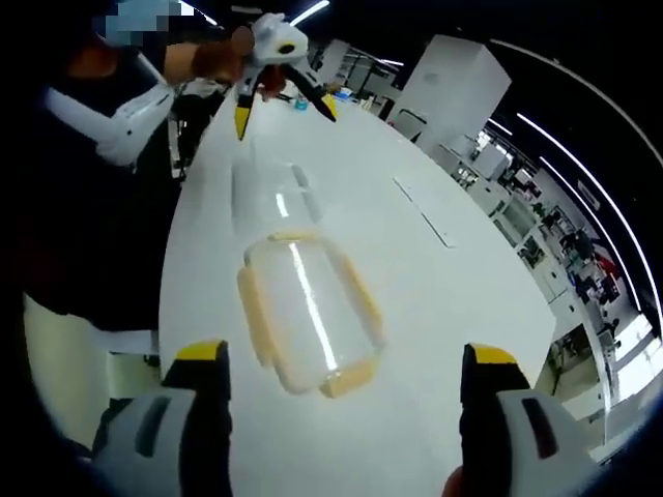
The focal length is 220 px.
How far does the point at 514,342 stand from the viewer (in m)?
0.364

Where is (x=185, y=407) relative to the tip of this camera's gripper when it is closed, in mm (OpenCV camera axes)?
(-66, -1, -82)

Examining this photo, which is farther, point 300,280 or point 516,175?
point 516,175

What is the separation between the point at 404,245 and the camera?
0.424m

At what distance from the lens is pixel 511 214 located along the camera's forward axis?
1.730 m

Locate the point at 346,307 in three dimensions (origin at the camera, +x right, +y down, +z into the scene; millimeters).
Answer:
(5, 71, 277)

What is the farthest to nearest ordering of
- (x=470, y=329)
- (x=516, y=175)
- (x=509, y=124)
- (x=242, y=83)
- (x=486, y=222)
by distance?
(x=516, y=175), (x=509, y=124), (x=486, y=222), (x=470, y=329), (x=242, y=83)

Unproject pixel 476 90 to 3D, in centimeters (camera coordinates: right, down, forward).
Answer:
(191.3, -232.6, 203.9)

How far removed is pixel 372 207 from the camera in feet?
1.552

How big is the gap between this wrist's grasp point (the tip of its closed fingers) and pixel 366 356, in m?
0.133

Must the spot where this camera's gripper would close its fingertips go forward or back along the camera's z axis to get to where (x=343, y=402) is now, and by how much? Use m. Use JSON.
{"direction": "forward", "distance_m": 0.065}

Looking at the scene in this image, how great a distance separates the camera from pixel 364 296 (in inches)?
11.53

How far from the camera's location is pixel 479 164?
2067 millimetres

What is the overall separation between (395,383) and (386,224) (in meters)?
0.313

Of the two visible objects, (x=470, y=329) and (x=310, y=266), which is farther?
(x=470, y=329)

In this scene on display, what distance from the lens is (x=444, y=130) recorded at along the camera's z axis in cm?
249.3

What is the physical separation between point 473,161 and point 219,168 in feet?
9.609

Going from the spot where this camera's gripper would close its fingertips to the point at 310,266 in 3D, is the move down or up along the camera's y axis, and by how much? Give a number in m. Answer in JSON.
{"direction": "up", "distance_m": 0.036}

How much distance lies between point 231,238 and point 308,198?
176 millimetres

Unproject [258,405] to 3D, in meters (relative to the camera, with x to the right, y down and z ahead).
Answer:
(-0.081, 0.147, 0.160)

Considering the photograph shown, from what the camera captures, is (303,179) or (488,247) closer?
(303,179)

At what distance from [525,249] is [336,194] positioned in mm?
2289

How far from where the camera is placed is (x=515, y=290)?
0.529 m

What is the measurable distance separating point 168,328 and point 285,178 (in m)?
0.352

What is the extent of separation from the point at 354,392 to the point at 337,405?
1.01 inches

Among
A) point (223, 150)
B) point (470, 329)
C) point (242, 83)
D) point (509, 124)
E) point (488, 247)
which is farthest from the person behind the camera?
point (509, 124)

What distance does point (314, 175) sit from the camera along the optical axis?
1.545ft
